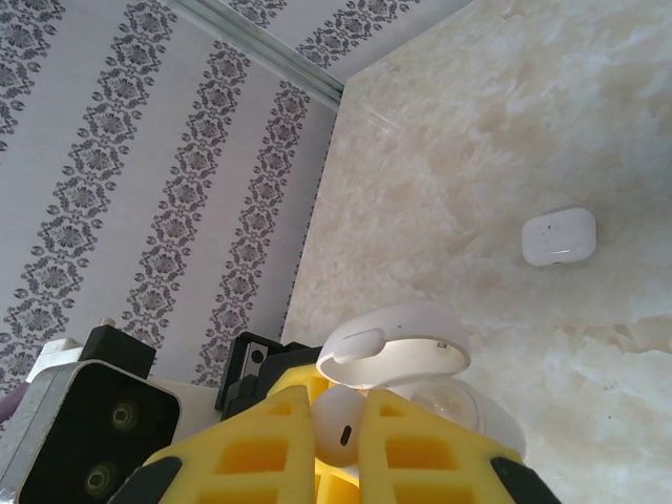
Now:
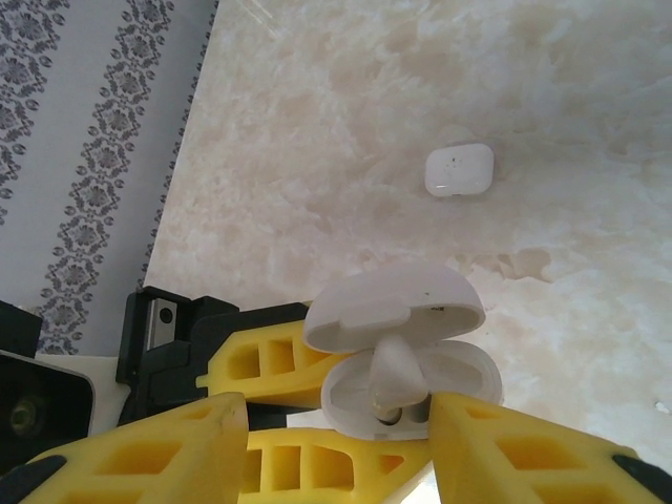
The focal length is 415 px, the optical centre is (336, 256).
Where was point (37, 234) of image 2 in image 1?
[195, 318]
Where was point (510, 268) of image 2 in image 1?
[630, 340]
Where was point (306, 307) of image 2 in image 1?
moved
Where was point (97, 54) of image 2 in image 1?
[243, 172]
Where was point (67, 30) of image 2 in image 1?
[223, 158]
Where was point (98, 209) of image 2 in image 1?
[241, 296]
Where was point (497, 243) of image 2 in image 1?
[610, 312]
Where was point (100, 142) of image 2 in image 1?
[243, 240]
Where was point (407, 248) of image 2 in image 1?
[511, 321]
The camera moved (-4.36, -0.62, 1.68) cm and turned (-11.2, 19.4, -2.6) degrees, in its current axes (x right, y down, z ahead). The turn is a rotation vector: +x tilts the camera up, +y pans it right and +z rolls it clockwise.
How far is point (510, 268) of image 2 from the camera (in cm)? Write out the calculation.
In image 1: (630, 340)
Lens distortion: small
With the camera's turn undone = (630, 340) rotated by (11.2, -19.4, 2.6) degrees = (449, 259)
Shift in x = 449 - 510 = -61 px
Pixels from centre = 449 - 336 = 113 px
Depth = (focal length * move right - pixels from centre * move ahead) / shift = (415 * (-4.36) - 113 * 1.68) / (-61) = (-1809.4 - 189.84) / (-61) = -1999.24 / (-61) = 32.8 cm
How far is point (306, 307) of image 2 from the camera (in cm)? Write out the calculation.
In image 1: it moved, so can't triangulate
Depth by eye ≈ 12.6 cm
